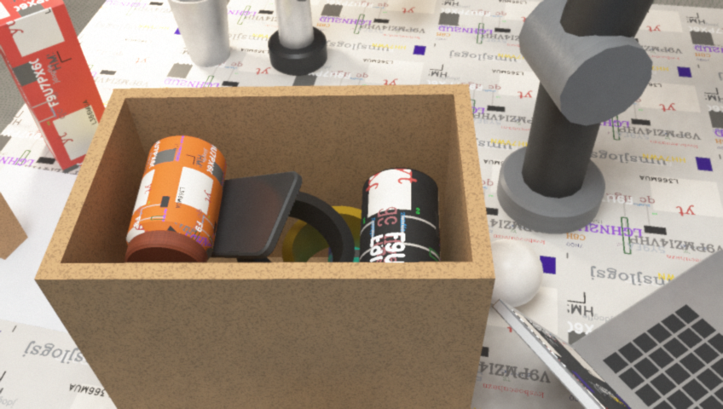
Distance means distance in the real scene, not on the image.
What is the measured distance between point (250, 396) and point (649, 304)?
0.389 meters

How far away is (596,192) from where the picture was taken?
29.09 inches

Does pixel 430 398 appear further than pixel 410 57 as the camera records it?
No

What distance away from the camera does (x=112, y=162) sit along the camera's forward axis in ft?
1.797

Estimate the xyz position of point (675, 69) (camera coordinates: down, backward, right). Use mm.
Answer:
(-183, -935, 426)

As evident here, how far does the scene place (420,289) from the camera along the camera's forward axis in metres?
0.451

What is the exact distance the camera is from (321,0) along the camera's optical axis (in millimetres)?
1079

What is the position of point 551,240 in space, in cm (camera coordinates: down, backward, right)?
(3.9, -74.1, 20.4)

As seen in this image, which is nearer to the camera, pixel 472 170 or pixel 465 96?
pixel 472 170

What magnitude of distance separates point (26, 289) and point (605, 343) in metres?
0.583

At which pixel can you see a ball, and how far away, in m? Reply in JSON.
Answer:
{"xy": [515, 272], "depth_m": 0.640}

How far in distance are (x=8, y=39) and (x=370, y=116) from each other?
391 millimetres

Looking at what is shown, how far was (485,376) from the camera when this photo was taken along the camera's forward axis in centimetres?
63.6

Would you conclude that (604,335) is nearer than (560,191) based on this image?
Yes

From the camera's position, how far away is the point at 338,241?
0.587m

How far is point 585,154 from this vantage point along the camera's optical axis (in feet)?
2.280

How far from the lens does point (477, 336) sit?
1.616ft
